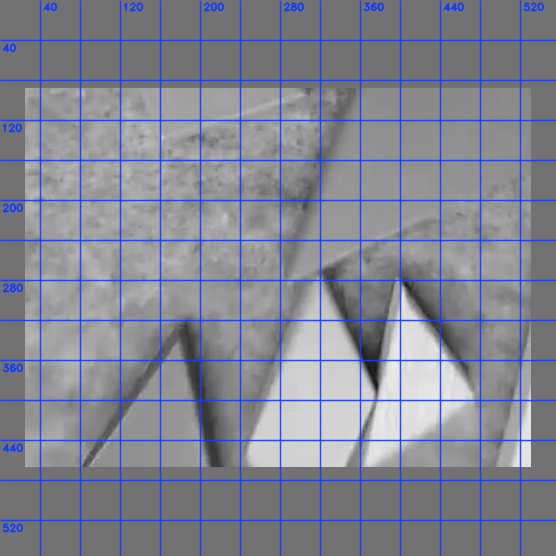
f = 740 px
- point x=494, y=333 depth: 7.3 in
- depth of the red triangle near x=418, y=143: 6.2 in
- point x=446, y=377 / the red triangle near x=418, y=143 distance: 2.2 in
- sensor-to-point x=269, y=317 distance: 7.3 in
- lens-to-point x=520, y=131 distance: 6.2 in
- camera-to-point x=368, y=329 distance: 7.3 in
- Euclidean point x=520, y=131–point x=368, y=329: 2.3 in
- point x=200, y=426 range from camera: 7.3 in
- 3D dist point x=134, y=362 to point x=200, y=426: 0.9 in
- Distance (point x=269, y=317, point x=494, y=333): 2.2 in
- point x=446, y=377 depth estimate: 7.0 in
